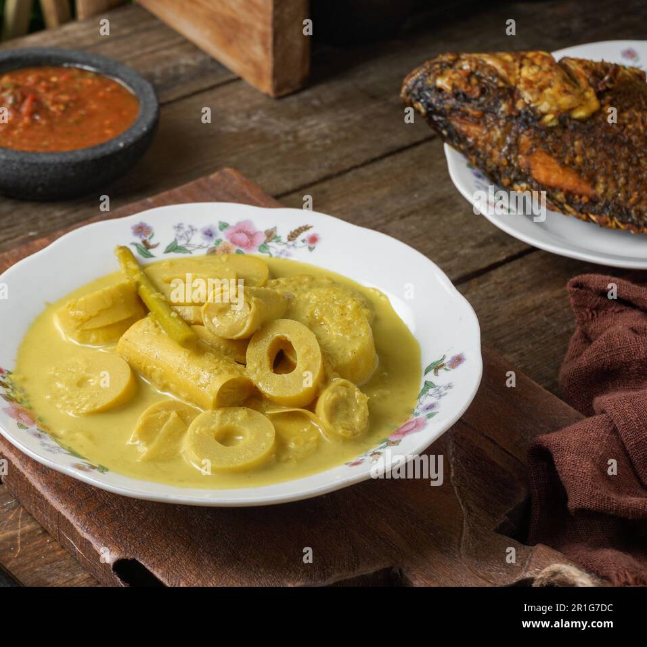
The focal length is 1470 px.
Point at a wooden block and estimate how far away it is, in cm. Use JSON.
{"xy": [253, 533], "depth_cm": 60.0}
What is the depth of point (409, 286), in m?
0.667
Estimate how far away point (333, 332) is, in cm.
62.5
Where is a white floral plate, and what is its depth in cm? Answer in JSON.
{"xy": [227, 234], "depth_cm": 70.8}
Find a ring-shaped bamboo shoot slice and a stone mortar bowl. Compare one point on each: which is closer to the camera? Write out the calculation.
Ring-shaped bamboo shoot slice: at (229, 440), depth ≈ 59.3 cm
Stone mortar bowl: at (42, 164), depth ≈ 80.7 cm
Comparison: 59.3 < 80.7
Closer to the camera: ring-shaped bamboo shoot slice
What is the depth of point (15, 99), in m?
0.859
